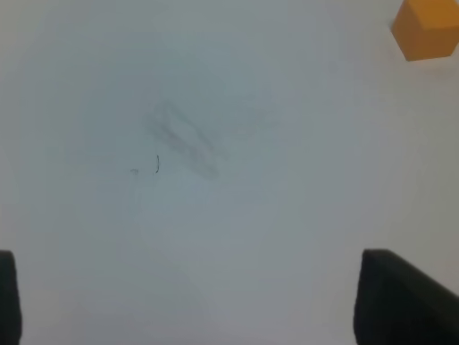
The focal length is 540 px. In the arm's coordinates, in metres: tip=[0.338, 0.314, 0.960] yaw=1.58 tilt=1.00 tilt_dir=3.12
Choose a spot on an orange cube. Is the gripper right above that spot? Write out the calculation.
Orange cube: at (426, 25)
Where the gripper would land: below the picture
Error right in the picture ≈ 0.209 m
Error up in the picture ≈ 0.274 m
Picture right, in the arm's axes = (cos(yaw), sin(yaw)) = (cos(1.58), sin(1.58)) = (-0.009, 1.000)
Picture up, in the arm's axes = (-sin(yaw), cos(yaw)) = (-1.000, -0.009)
Move = error right * picture right + error up * picture up = 0.209 * (-0.009, 1.000) + 0.274 * (-1.000, -0.009) = (-0.276, 0.207) m
New position = tip + move = (0.338, 0.314) + (-0.276, 0.207) = (0.062, 0.521) m
Length of the move = sqrt((-0.276)^2 + 0.207^2) = 0.345 m
Lined up (within 0.02 m)? 0.345 >= 0.02, so no
